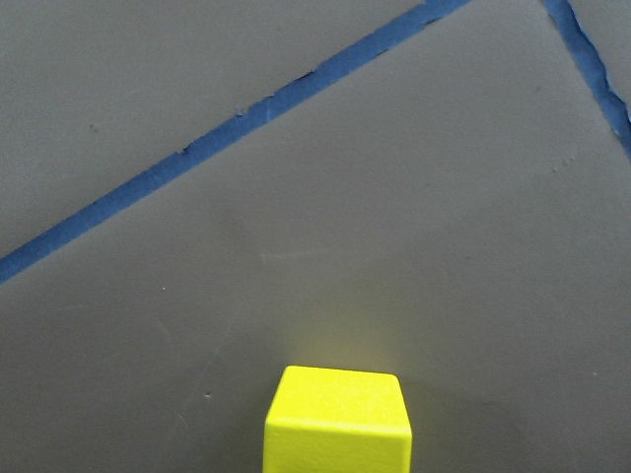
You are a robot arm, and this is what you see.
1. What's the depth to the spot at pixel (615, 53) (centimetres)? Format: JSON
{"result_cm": 18.8}
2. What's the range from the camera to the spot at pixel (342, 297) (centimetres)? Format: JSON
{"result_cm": 20.2}
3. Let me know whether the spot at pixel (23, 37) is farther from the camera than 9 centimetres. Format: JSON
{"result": true}
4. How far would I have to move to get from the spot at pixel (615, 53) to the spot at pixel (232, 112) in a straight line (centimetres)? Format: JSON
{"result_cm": 16.2}
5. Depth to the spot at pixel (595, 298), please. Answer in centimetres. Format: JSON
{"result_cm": 19.5}
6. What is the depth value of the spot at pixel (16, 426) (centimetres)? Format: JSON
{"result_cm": 21.7}
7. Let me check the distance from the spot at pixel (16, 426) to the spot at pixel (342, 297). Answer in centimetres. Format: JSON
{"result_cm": 16.8}
